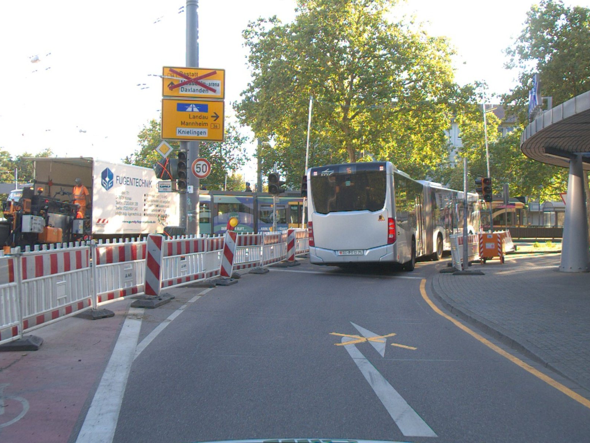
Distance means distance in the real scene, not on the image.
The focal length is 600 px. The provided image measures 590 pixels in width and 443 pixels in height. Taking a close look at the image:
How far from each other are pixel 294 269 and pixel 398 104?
1564 cm

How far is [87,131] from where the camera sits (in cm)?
5128

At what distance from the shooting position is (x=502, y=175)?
220ft

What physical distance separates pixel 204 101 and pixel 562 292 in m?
12.9

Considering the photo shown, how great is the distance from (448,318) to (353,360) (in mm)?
3616

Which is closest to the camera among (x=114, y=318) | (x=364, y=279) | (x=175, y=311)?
(x=114, y=318)

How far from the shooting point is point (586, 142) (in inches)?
563

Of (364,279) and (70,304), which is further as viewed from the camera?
(364,279)

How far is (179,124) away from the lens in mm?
17868

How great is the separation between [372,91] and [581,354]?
23347 millimetres

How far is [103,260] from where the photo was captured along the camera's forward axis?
9168 millimetres

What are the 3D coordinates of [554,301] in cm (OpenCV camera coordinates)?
(465, 136, 1081)

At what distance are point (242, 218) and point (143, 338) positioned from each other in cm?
3264

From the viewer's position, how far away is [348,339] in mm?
7833

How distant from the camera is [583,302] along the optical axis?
10.7 m

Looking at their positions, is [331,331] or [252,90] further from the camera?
[252,90]

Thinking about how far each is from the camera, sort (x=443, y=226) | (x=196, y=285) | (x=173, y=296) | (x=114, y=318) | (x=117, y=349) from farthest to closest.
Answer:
(x=443, y=226) → (x=196, y=285) → (x=173, y=296) → (x=114, y=318) → (x=117, y=349)

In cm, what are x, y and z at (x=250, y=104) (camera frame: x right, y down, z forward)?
(-243, -603, 3222)

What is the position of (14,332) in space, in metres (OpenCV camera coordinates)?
(-3.12, 1.18, 6.56)

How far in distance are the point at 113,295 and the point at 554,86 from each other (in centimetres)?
2832

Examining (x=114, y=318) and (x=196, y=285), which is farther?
(x=196, y=285)

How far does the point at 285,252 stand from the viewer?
66.4 feet

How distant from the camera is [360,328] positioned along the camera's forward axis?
28.8ft
